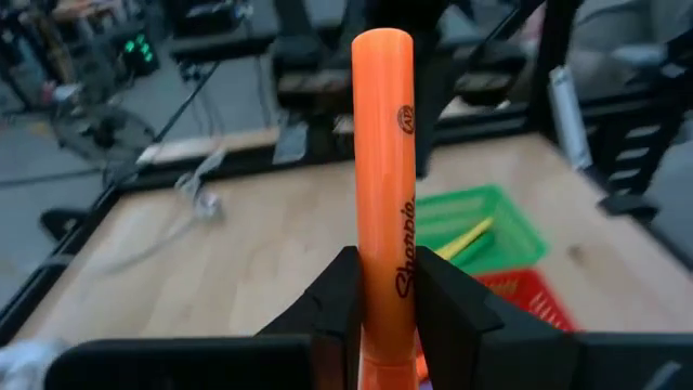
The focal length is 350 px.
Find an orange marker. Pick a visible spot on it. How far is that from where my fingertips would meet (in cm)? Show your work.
Where the fingertips would meet: pixel (381, 259), depth ≈ 11.0 cm
Orange marker: pixel (383, 47), depth ≈ 8.8 cm
Ahead = object depth - fingertip depth = 8.8 - 11.0 = -2.2 cm
Right of the fingertips ≈ -0.1 cm
Down from the fingertips ≈ -5.7 cm
Straight-line distance = sqrt(ahead^2 + right^2 + down^2) = sqrt((-2.2)^2 + (-0.1)^2 + (-5.7)^2) = 6.1 cm
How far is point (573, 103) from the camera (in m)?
0.506
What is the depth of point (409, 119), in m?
0.091
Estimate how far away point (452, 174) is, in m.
0.518
